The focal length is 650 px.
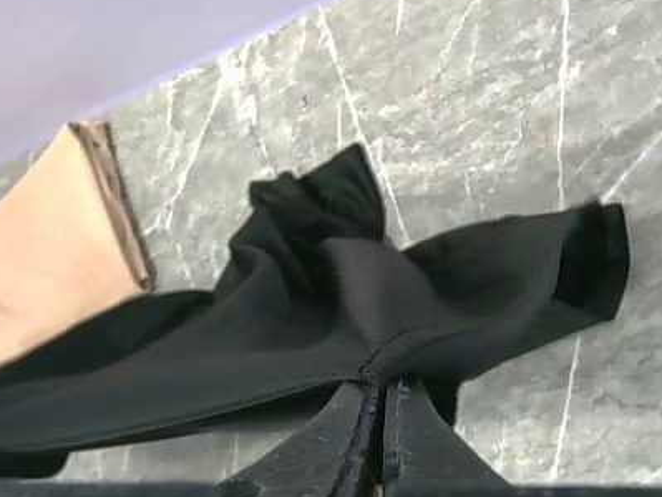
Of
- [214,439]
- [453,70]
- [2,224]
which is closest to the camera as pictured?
[453,70]

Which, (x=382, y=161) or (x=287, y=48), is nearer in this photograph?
(x=382, y=161)

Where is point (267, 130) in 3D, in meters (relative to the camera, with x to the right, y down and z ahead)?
(-0.058, -0.113, 0.644)

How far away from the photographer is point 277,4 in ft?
2.086

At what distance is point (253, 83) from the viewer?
2.175ft

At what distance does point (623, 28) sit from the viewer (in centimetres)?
47.5

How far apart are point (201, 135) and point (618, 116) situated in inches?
16.07

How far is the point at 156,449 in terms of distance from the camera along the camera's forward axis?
66.0 centimetres

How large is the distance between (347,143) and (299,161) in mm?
53

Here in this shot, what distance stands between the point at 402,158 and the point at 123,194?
33.4 centimetres

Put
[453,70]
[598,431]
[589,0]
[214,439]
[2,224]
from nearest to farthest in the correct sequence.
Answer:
[598,431], [589,0], [453,70], [214,439], [2,224]

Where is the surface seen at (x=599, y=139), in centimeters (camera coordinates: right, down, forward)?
(20.0, -8.1, 47.1)

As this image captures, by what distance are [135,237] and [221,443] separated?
235 millimetres

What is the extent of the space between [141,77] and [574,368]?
1.765 feet

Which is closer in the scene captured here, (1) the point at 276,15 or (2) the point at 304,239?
(2) the point at 304,239

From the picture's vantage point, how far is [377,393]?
4.64 inches

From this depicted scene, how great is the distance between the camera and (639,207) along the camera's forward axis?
0.447 meters

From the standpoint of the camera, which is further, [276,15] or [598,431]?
[276,15]

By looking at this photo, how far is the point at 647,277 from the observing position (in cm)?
43.7

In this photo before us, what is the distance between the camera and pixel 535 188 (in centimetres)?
49.2

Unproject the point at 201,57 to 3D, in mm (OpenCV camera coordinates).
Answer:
(-131, -196, 705)

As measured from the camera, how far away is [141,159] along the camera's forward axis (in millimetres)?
731

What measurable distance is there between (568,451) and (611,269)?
0.135 meters
